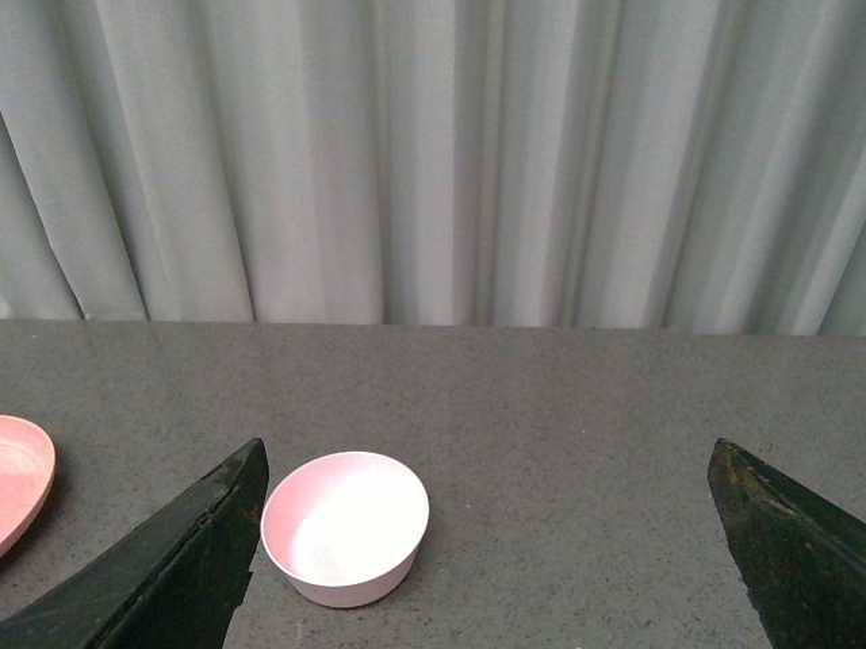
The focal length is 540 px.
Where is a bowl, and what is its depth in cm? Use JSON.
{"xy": [344, 521], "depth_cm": 44.1}
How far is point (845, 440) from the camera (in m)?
0.534
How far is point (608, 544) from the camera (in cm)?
42.6
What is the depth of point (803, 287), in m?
0.698
